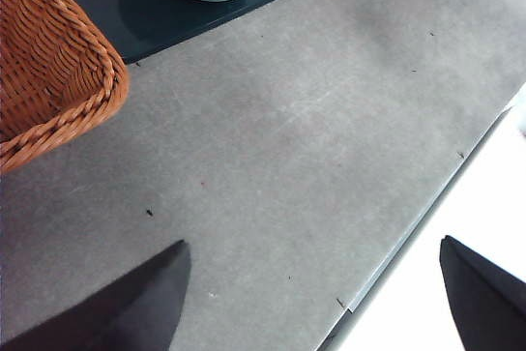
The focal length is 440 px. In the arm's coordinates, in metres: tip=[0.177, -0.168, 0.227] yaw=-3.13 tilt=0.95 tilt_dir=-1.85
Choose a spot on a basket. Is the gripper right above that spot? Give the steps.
Basket: pixel (63, 73)
Spot straight below the gripper: (200, 340)
Error right in the image ≈ -0.116 m
Error up in the image ≈ 0.151 m
Image right, in the arm's axes = (cos(yaw), sin(yaw)) = (cos(-3.13), sin(-3.13)) = (-1.000, -0.012)
Image up, in the arm's axes = (-sin(yaw), cos(yaw)) = (0.012, -1.000)
Move = error right * image right + error up * image up = -0.116 * (-1.000, -0.012) + 0.151 * (0.012, -1.000) = (0.118, -0.150) m
Goal = tip + move = (0.177, -0.168) + (0.118, -0.150) = (0.295, -0.318) m
Length of the move = sqrt(0.118^2 + (-0.150)^2) = 0.191 m
Lined up (within 0.02 m)? 0.191 >= 0.02, so no
